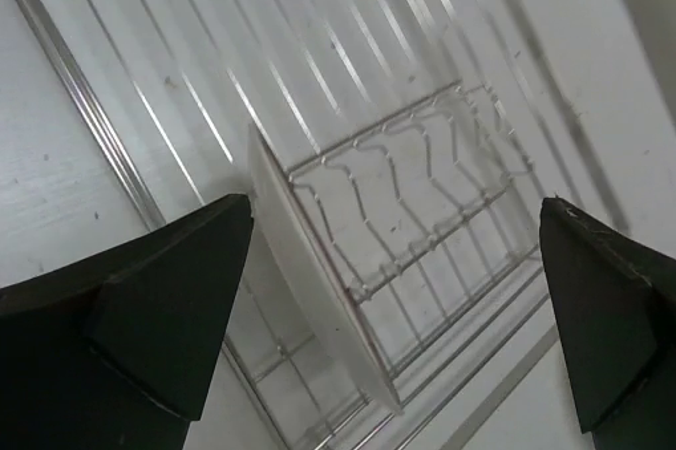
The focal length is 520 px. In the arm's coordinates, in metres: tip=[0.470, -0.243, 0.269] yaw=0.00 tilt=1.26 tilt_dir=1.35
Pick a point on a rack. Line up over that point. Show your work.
Rack: pixel (262, 25)
Spot straight below the gripper: (194, 270)
Offset right in the image ~ 0.026 m
Offset up in the image ~ 0.194 m
Image right, in the arm's axes = (cos(yaw), sin(yaw)) = (cos(0.00), sin(0.00)) = (1.000, 0.000)
Image up, in the arm's axes = (-sin(yaw), cos(yaw)) = (0.000, 1.000)
Move = offset right * image right + offset up * image up = 0.026 * (1.000, 0.000) + 0.194 * (0.000, 1.000) = (0.026, 0.194) m
Target = tip + move = (0.470, -0.243) + (0.026, 0.194) = (0.496, -0.049) m
Length of the move = sqrt(0.026**2 + 0.194**2) = 0.196 m
Lined up before the move (within 0.02 m)? 0.196 >= 0.02, so no
